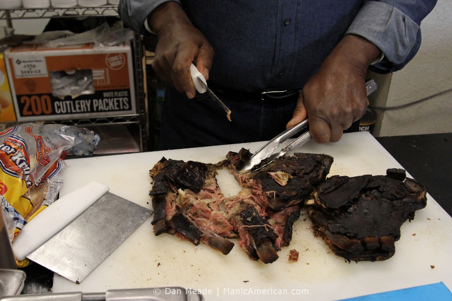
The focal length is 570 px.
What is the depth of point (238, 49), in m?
1.01
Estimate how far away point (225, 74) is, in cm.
103.1
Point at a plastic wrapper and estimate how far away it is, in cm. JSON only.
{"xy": [95, 36], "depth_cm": 126.5}
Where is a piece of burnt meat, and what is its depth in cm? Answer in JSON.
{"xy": [364, 213], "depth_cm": 84.0}
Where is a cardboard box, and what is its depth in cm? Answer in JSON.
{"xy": [74, 71], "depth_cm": 124.6}
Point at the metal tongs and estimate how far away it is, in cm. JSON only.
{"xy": [283, 137], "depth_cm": 96.4}
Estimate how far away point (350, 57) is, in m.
0.96
